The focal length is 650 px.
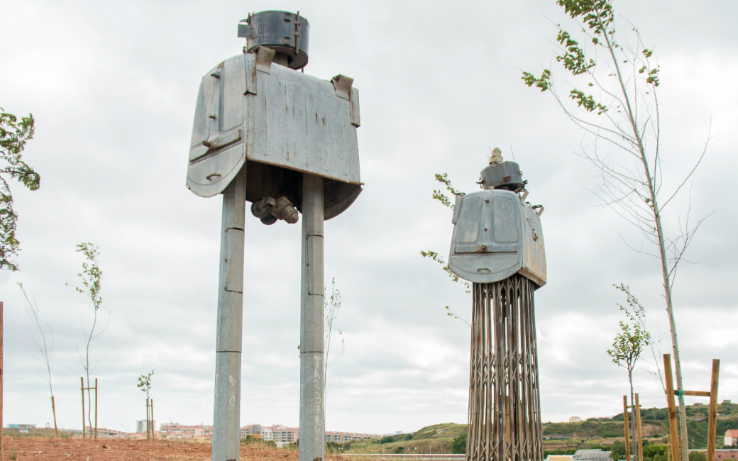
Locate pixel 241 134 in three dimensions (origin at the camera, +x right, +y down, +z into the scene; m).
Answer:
(-1.22, -0.92, 6.27)

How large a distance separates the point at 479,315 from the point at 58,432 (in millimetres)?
11046

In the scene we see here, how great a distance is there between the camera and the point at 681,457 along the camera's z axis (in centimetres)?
631

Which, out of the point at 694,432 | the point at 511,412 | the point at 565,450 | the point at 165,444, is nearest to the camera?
the point at 511,412

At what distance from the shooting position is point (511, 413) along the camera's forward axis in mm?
8477

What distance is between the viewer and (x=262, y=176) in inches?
301

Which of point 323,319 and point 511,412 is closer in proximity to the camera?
point 323,319

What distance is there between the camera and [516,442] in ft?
27.5

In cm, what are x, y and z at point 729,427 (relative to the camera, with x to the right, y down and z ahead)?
(2914, 1594, 5278)

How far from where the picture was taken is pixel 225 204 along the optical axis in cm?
657

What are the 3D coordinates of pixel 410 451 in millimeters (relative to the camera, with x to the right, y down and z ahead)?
(1760, 9373, 27656)

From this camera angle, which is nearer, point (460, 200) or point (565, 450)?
point (460, 200)

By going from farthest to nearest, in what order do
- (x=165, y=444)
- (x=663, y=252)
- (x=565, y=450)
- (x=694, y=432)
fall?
(x=694, y=432), (x=565, y=450), (x=165, y=444), (x=663, y=252)

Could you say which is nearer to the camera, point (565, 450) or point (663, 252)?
point (663, 252)

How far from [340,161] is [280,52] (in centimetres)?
150

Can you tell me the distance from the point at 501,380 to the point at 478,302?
110 cm

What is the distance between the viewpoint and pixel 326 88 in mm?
7070

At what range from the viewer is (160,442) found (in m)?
12.6

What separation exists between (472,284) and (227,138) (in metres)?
4.30

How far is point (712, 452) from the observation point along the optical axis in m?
5.86

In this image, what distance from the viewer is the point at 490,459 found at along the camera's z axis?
8.39 metres

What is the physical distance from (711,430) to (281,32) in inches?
230

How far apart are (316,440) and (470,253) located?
3584 millimetres
